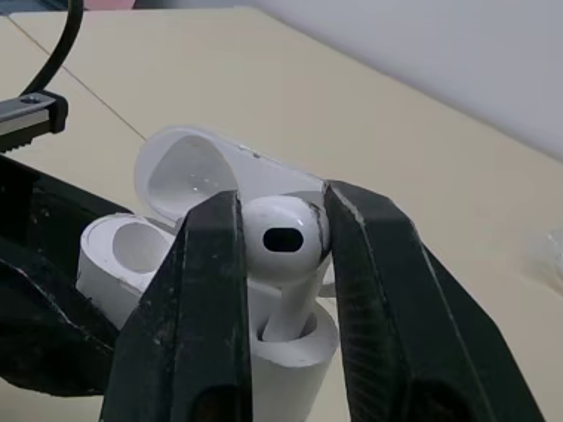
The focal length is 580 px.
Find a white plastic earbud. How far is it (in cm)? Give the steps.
Location: (280, 236)
Endpoints: (282, 196), (298, 337)
Size in the image = √((298 − 282)² + (337 − 196)²) = 142 px
Real size ≈ 2.5 cm
Distance from the camera = focal length × real size / size in the image = 580 × 2.5 / 142 = 10.2 cm
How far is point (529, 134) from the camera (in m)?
0.654
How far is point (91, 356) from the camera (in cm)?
9.5
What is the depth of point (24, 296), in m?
0.100
